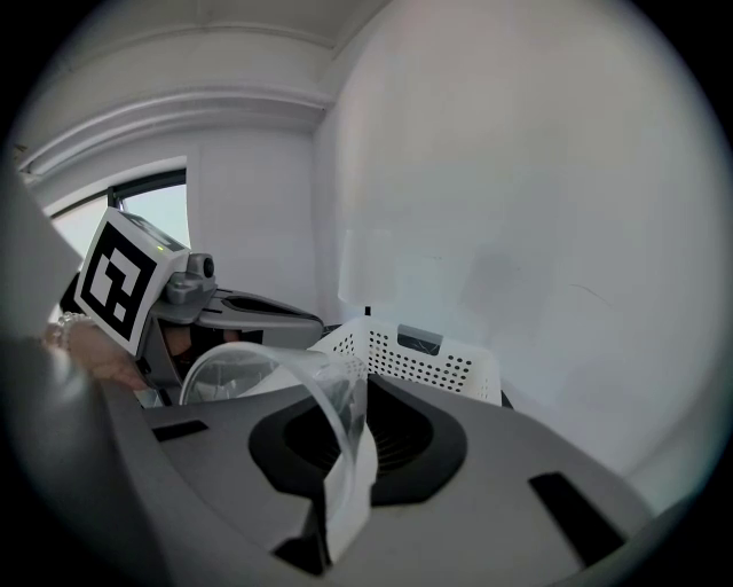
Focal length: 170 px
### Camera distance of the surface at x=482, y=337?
46.3 cm

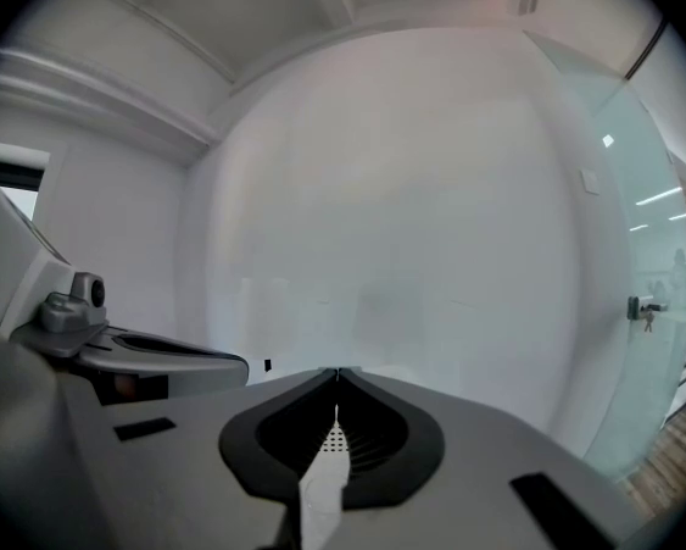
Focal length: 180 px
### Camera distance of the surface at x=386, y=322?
58.1 cm

